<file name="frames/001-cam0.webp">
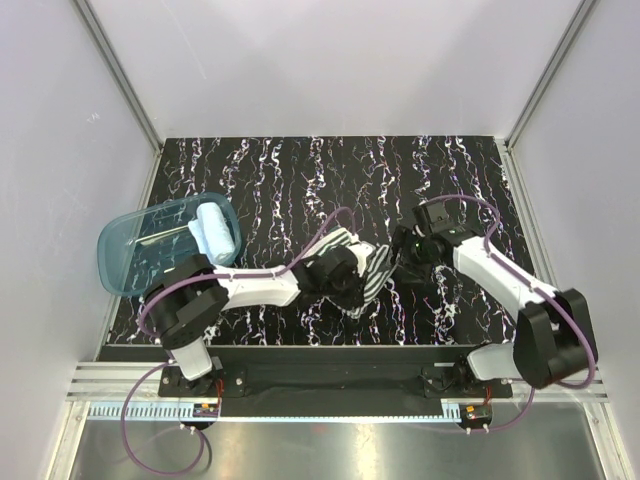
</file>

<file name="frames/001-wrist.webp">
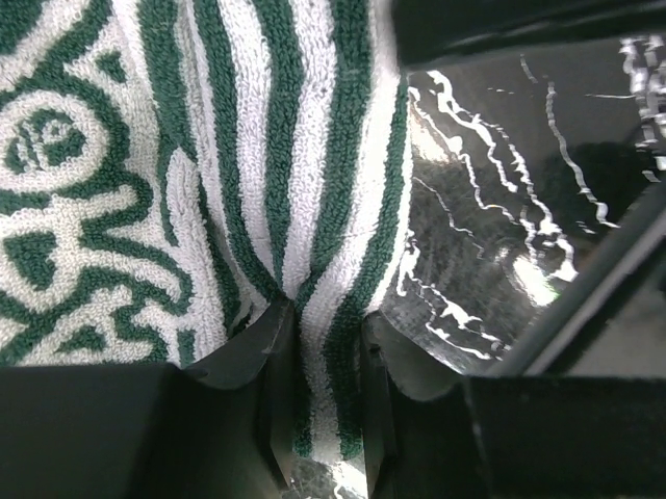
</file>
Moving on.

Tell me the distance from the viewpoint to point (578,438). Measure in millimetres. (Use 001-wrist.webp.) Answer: 30 millimetres
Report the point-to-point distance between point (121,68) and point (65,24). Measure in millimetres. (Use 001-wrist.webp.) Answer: 18 millimetres
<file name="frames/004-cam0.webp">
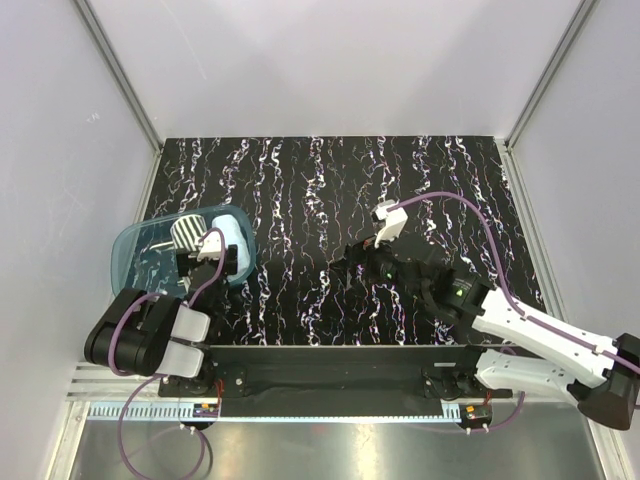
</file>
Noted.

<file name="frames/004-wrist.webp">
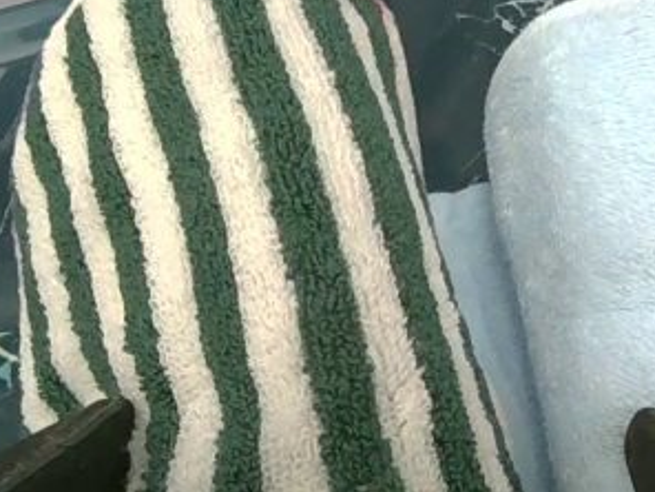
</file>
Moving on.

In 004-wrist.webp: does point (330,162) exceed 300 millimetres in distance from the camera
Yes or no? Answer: No
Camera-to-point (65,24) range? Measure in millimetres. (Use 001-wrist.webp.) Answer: 112 millimetres
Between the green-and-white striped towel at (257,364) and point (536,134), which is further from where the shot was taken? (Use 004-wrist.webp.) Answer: Point (536,134)
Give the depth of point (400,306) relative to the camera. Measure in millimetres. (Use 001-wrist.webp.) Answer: 186 millimetres
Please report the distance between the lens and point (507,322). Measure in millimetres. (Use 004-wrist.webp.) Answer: 172 millimetres
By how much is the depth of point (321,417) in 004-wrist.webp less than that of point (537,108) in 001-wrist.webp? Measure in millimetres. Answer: 63 millimetres
